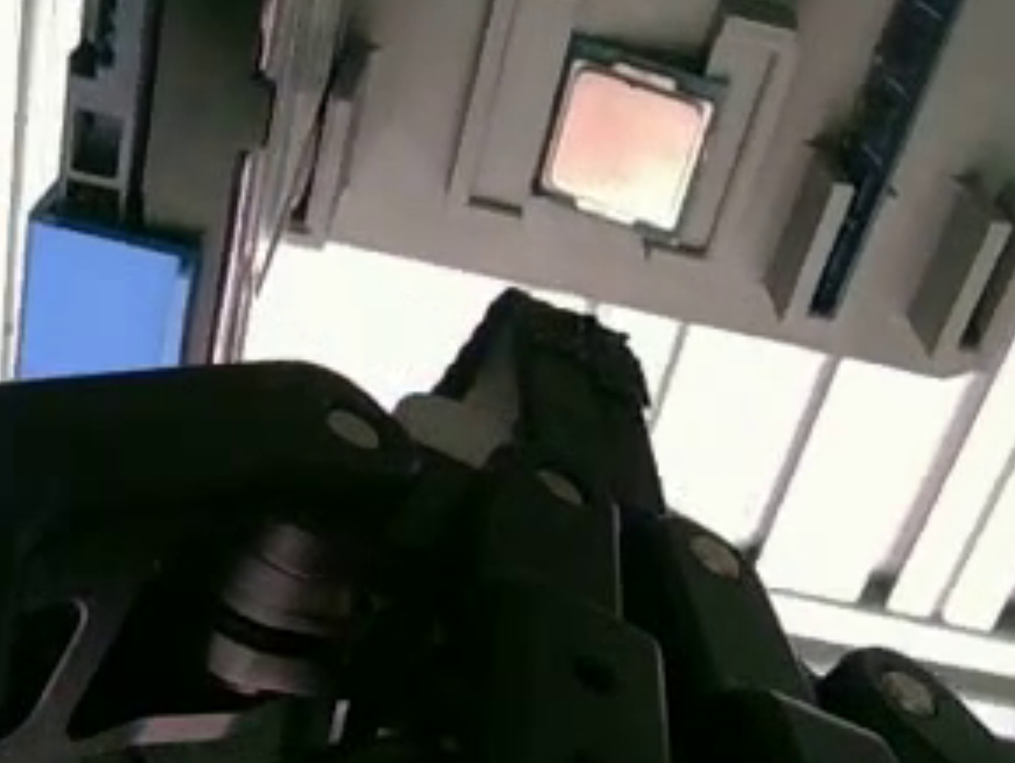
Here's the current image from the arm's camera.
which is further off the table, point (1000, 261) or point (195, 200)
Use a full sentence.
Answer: Of point (1000, 261) and point (195, 200), point (195, 200) is higher.
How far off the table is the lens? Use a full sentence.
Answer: The lens's height over the table is 31.5 centimeters.
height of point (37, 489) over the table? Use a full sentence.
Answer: Point (37, 489) is 24.1 centimeters above the table.
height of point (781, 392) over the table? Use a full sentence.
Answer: Relative to the table, the height of point (781, 392) is 0.0 centimeters.
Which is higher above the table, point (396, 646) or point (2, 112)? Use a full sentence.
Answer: The one that's higher is point (396, 646).
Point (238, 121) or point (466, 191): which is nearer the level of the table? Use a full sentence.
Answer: The one that's lower is point (466, 191).
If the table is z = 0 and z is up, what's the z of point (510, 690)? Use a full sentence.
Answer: Point (510, 690) is 24.8 centimeters above the table.
